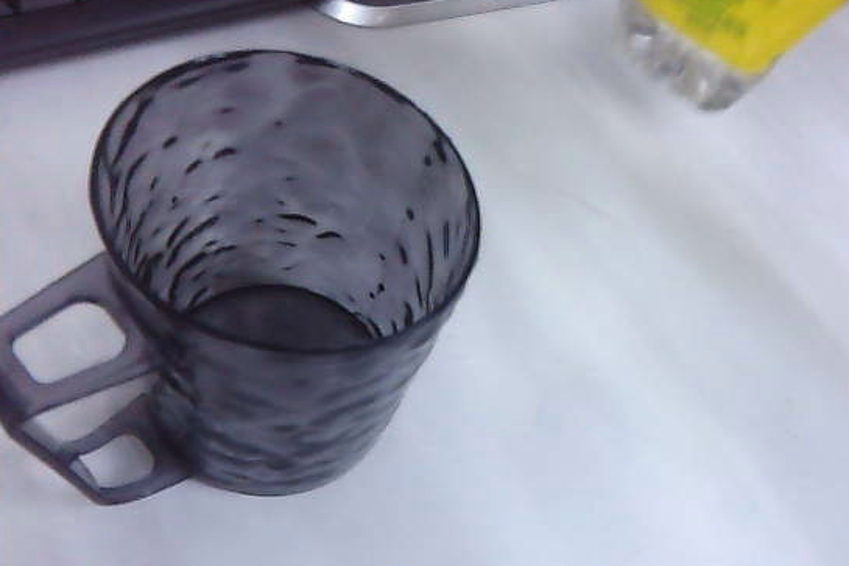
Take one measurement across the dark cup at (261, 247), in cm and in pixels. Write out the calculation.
Physical span ≈ 12.7 cm
Edge pixels: (116, 502), (362, 73)
Span in pixels = √((362 - 116)² + (502 - 73)²) = 495 px
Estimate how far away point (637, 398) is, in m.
0.27
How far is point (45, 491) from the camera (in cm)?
19.1
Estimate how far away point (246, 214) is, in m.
0.21
